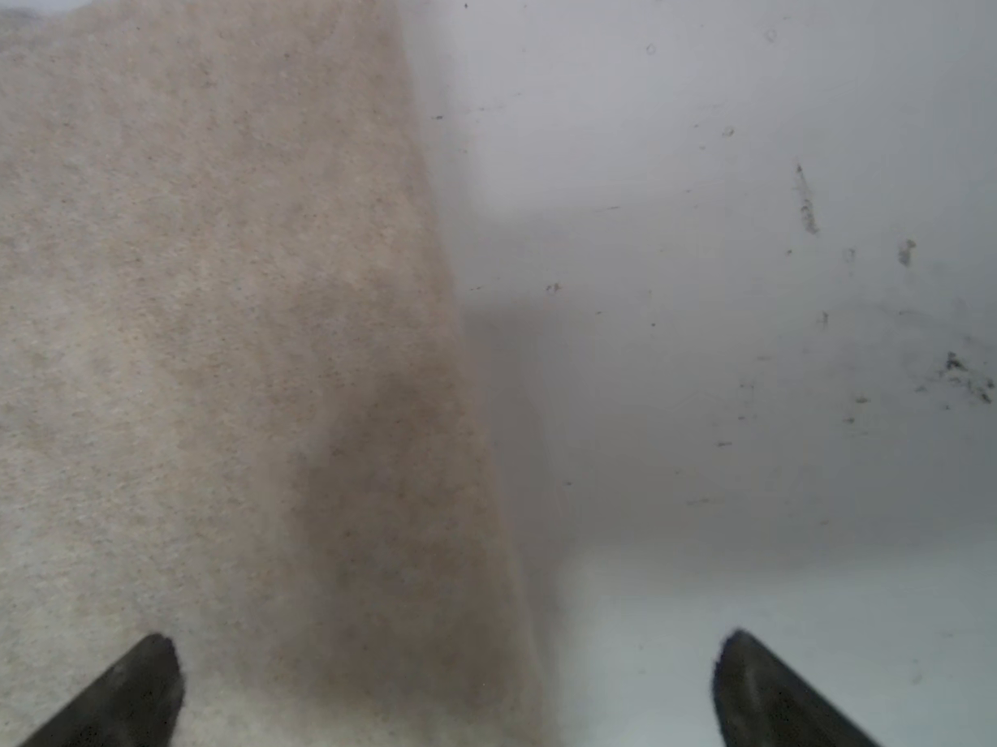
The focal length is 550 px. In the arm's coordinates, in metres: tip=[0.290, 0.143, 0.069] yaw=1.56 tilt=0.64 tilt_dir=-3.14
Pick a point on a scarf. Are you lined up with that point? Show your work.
Scarf: pixel (39, 332)
Spot straight below the gripper: (439, 588)
Gap right in the picture ≈ -0.105 m
Gap up in the picture ≈ 0.062 m
Picture right, in the arm's axes = (cos(yaw), sin(yaw)) = (cos(1.56), sin(1.56)) = (0.011, 1.000)
Picture up, in the arm's axes = (-sin(yaw), cos(yaw)) = (-1.000, 0.011)
Move = gap right × picture right + gap up × picture up = -0.105 × (0.011, 1.000) + 0.062 × (-1.000, 0.011) = (-0.063, -0.104) m
Target = tip + move = (0.290, 0.143) + (-0.063, -0.104) = (0.227, 0.039) m
Length of the move = √((-0.063)² + (-0.104)²) = 0.122 m
Lined up (within 0.02 m)? 0.122 ≥ 0.02, so no
